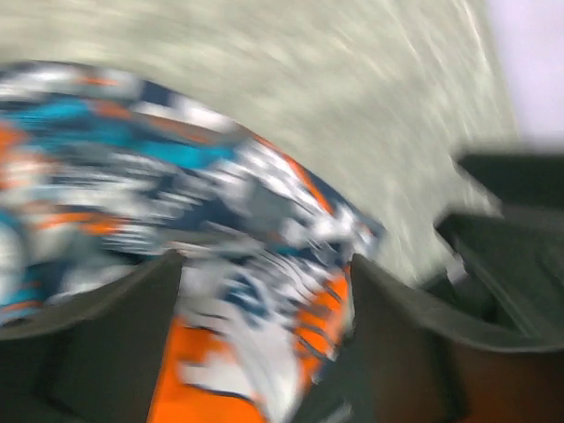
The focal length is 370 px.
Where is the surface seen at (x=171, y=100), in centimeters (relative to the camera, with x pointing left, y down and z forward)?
(9.0, -9.1, 29.7)

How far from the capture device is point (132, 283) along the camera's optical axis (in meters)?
0.103

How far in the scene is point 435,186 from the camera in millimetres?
456

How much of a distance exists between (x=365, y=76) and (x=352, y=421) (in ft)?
1.250

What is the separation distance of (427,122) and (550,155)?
0.890ft

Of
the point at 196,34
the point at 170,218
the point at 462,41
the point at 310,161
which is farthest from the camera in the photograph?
the point at 462,41

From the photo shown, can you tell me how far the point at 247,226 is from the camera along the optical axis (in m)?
0.269

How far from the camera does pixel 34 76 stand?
0.229m

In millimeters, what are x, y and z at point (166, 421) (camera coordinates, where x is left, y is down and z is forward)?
(59, 107, 182)

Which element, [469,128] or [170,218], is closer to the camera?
[170,218]

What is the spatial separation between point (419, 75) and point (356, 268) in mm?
388

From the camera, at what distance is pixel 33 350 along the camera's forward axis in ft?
0.197

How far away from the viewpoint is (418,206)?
0.442 meters

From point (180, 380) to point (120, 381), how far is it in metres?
0.112

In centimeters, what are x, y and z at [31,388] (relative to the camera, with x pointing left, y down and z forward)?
(4.3, 3.0, 6.1)

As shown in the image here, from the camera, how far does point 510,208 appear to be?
214 mm

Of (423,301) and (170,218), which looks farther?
(170,218)

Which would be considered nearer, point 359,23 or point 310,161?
point 310,161

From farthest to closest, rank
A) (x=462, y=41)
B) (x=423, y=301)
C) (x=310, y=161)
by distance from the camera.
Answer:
(x=462, y=41)
(x=310, y=161)
(x=423, y=301)

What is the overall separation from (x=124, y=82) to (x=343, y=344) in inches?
12.68

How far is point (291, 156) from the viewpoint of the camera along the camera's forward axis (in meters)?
0.368

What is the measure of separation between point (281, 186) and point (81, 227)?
152mm

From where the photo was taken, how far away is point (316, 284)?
1.038 feet
